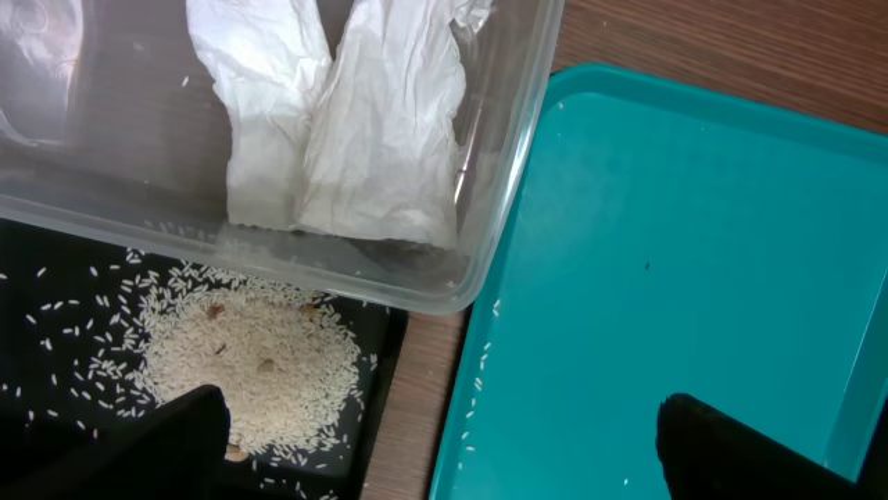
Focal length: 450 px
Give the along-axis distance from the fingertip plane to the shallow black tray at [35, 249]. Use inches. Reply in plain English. The remaining forward travel before the fingers are even with the shallow black tray at [35, 249] is 7.0 in.
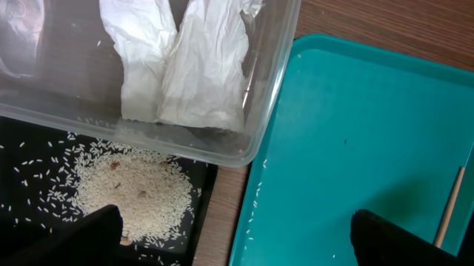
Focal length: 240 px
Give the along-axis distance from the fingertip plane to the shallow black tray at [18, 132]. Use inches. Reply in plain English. The remaining forward travel before the fingers are even with the shallow black tray at [18, 132] is 7.0 in.
